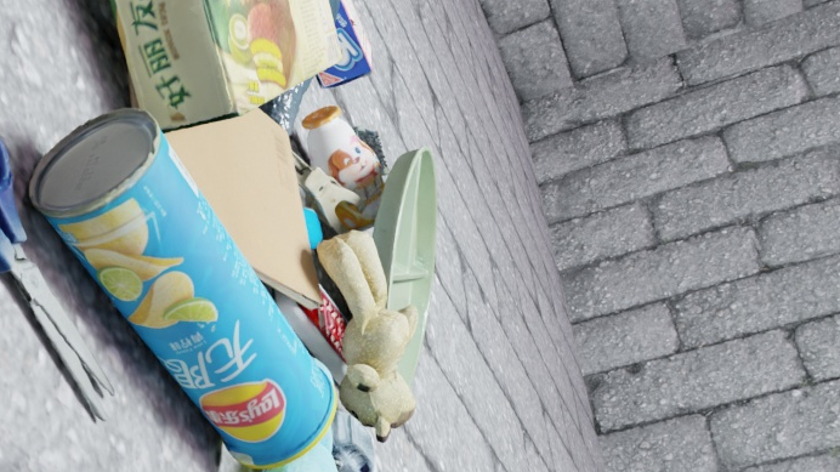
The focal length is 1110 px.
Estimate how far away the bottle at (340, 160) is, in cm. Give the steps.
Opposite edges: (324, 106), (367, 227)
Physical span across the view ≈ 11.2 cm
Span in the image = √((367 − 324)² + (227 − 106)²) = 128 px
Depth = focal length × physical span / span in the image = 1110 × 11.2 / 128 = 97.1 cm
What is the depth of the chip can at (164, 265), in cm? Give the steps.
Opposite edges: (75, 129), (300, 456)
Physical span across the view ≈ 20.6 cm
Span in the image = √((300 − 75)² + (456 − 129)²) = 397 px
Depth = focal length × physical span / span in the image = 1110 × 20.6 / 397 = 57.6 cm
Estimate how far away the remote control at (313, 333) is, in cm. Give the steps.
Opposite edges: (277, 293), (343, 377)
Physical span across the view ≈ 8.2 cm
Span in the image = √((343 − 277)² + (377 − 293)²) = 107 px
Depth = focal length × physical span / span in the image = 1110 × 8.2 / 107 = 85.1 cm
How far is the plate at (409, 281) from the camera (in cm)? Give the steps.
Opposite edges: (423, 148), (409, 385)
Physical span across the view ≈ 20.8 cm
Span in the image = √((423 − 409)² + (385 − 148)²) = 237 px
Depth = focal length × physical span / span in the image = 1110 × 20.8 / 237 = 97.4 cm
